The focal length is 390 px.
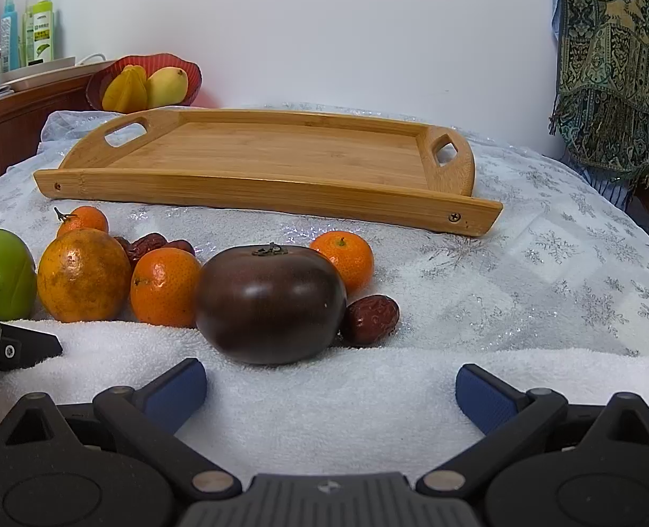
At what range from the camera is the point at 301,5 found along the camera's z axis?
26.22 inches

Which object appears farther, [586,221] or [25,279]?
[586,221]

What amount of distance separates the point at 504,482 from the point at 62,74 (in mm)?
802

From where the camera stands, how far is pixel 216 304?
15.3 centimetres

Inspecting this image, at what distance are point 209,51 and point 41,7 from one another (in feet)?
1.372

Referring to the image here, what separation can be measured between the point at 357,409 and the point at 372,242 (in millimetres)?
132

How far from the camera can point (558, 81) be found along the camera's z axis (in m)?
0.631

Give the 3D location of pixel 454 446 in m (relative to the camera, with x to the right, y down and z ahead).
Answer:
(0.046, 0.066, 0.126)

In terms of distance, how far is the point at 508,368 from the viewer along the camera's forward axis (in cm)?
14.7

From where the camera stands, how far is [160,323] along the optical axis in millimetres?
174

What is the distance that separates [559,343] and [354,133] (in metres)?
0.355

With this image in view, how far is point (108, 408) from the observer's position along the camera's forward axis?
0.075 meters

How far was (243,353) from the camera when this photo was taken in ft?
0.495

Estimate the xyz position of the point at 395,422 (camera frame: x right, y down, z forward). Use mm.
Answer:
(26, 58, 135)

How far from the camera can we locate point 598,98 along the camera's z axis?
52.8 centimetres

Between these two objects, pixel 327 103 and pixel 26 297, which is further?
pixel 327 103

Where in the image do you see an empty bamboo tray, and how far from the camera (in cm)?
(277, 157), 36.1 cm

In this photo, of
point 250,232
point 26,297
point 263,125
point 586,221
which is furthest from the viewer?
point 263,125

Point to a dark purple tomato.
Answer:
(271, 302)

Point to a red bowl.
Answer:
[175,64]
